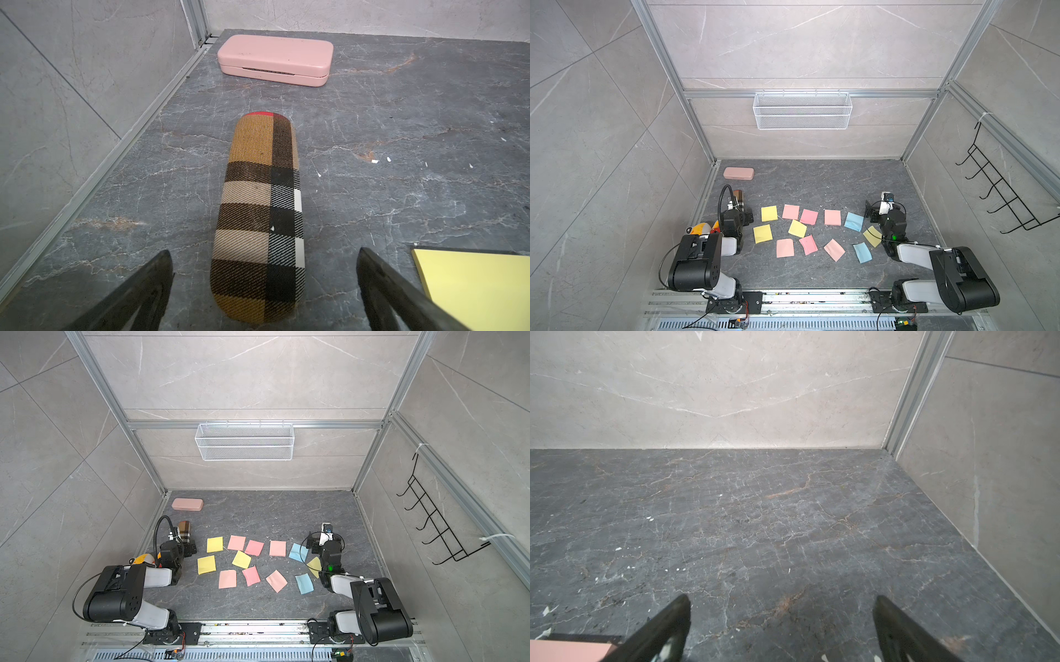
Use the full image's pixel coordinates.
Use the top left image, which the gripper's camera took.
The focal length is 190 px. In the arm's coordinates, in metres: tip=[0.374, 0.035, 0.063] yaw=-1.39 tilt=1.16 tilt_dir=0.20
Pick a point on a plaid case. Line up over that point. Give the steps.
Plaid case: at (258, 218)
Spot straight below the gripper: (266, 269)
Offset right in the image ≈ -0.004 m
Offset up in the image ≈ 0.027 m
Image right, in the arm's axes = (cos(yaw), sin(yaw)) = (cos(-1.39), sin(-1.39)) = (0.180, -0.984)
Image up, in the arm's axes = (-sin(yaw), cos(yaw)) = (0.984, 0.180)
Move = offset right × image right + offset up × image up = -0.004 × (0.180, -0.984) + 0.027 × (0.984, 0.180) = (0.026, 0.009) m
New position = tip + move = (0.374, 0.035) + (0.026, 0.009) = (0.400, 0.044) m
Length of the move = √(0.026² + 0.009²) = 0.028 m
Lined up already (within 0.02 m)? 0.028 ≥ 0.02, so no
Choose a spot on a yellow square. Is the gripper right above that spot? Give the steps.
Yellow square: at (473, 286)
Spot straight below the gripper: (266, 269)
Offset right in the image ≈ 0.132 m
Offset up in the image ≈ -0.006 m
Image right, in the arm's axes = (cos(yaw), sin(yaw)) = (cos(-1.39), sin(-1.39)) = (0.180, -0.984)
Image up, in the arm's axes = (-sin(yaw), cos(yaw)) = (0.984, 0.180)
Move = offset right × image right + offset up × image up = 0.132 × (0.180, -0.984) + (-0.006) × (0.984, 0.180) = (0.018, -0.131) m
New position = tip + move = (0.374, 0.035) + (0.018, -0.131) = (0.392, -0.096) m
Length of the move = √(0.018² + (-0.131)²) = 0.132 m
Lined up (within 0.02 m)? 0.132 ≥ 0.02, so no
